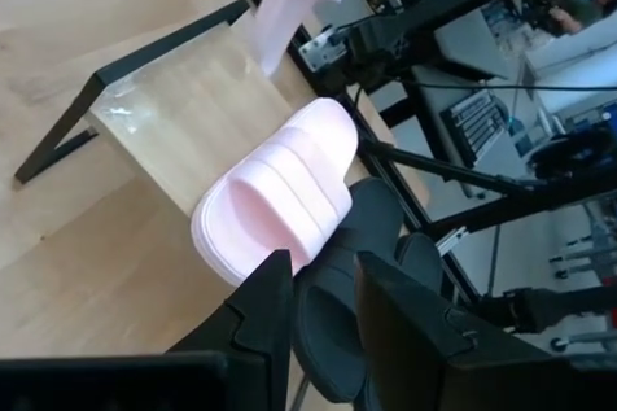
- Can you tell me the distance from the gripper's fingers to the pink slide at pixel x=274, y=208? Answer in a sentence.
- Measured at the fingertips, my distance to the pink slide at pixel x=274, y=208 is 0.202 m.
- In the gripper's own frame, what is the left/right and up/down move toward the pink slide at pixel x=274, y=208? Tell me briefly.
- Shift 0.019 m left and 0.062 m down.
